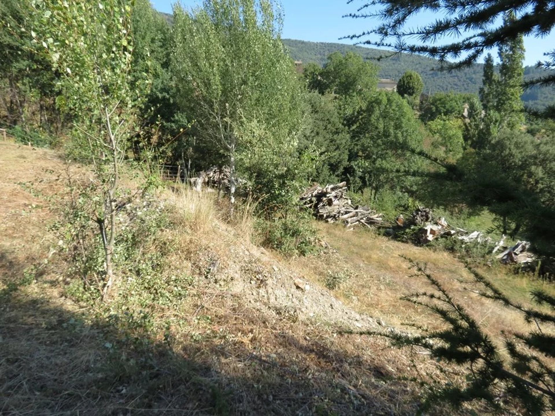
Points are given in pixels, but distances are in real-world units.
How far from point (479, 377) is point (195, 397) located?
2.17 metres

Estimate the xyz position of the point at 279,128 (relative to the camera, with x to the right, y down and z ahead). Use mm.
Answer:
(79, -2558, 10469)

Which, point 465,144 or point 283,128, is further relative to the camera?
point 465,144

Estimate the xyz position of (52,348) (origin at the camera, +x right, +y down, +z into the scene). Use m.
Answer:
(-2.10, 1.32, 3.04)

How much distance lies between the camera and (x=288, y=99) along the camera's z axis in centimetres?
1102

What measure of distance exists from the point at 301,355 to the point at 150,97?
15555mm

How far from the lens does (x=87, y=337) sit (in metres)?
3.29

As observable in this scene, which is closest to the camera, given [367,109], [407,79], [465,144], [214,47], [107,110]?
[107,110]

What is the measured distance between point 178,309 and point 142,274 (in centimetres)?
80

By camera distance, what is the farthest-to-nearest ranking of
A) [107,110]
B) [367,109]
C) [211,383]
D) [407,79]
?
[407,79], [367,109], [107,110], [211,383]

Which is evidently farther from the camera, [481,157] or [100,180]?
[100,180]

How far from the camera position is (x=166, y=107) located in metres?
16.5

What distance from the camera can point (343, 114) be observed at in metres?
22.6

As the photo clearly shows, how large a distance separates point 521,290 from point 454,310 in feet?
30.5

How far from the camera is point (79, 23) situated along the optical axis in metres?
3.09

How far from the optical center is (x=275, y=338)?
156 inches

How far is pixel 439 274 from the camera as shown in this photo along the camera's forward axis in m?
9.70

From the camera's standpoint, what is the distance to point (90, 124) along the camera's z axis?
3555mm

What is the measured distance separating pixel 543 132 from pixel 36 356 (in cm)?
537

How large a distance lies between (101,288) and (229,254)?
2.21 m

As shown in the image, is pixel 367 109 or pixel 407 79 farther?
pixel 407 79

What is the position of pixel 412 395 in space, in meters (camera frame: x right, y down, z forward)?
(1.42, 1.97, 3.41)

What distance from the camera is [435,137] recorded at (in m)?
28.1
